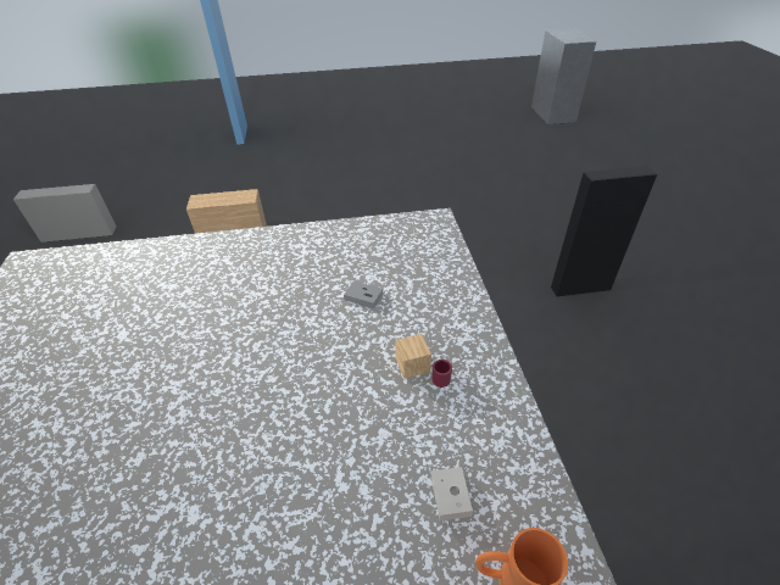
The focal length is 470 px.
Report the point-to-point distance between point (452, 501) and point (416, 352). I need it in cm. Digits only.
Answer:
25.9
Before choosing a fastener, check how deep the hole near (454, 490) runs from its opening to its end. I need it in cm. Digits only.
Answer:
1.0
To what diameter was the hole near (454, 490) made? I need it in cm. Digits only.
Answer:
1.5
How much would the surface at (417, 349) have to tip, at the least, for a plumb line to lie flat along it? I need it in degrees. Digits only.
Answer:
90
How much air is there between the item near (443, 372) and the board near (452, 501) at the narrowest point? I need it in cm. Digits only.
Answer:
16.2
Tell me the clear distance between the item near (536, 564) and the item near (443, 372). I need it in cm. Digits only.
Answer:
29.3
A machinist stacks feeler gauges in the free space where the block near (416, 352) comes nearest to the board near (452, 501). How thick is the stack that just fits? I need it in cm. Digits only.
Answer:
19.2
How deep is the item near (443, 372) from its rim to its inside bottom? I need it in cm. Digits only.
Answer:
3.5
